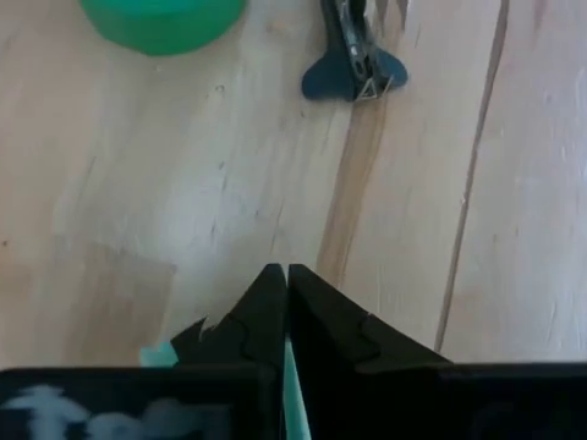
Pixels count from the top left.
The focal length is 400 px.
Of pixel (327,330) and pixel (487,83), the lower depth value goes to pixel (327,330).
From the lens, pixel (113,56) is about 13.0 cm away.
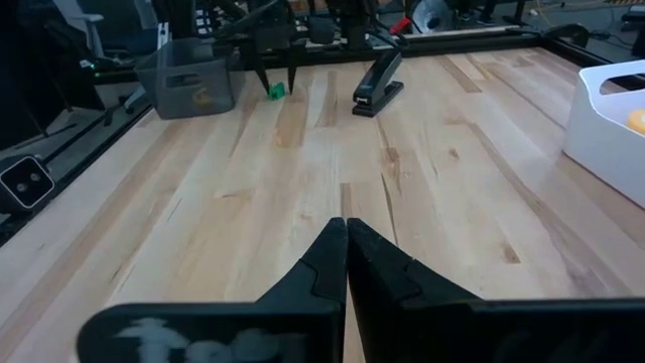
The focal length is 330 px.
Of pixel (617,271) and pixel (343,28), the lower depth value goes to pixel (617,271).
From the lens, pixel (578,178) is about 30.9 cm away.
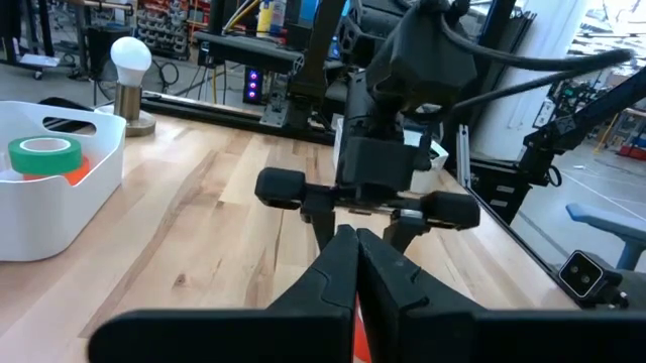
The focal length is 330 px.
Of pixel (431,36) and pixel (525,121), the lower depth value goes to pixel (431,36).
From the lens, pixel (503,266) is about 44.2 cm away.
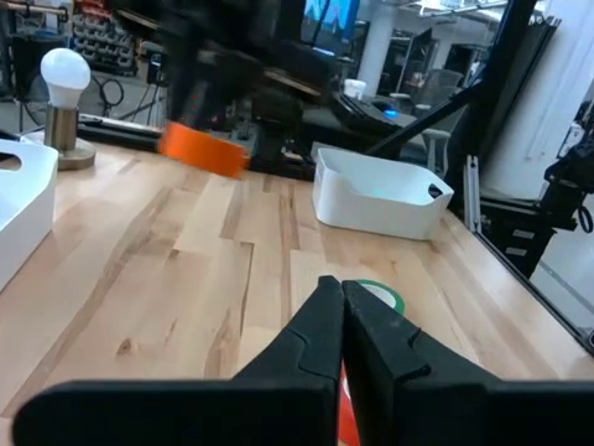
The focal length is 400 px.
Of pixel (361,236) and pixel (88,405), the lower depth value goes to pixel (88,405).
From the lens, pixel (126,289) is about 36.7 cm away.
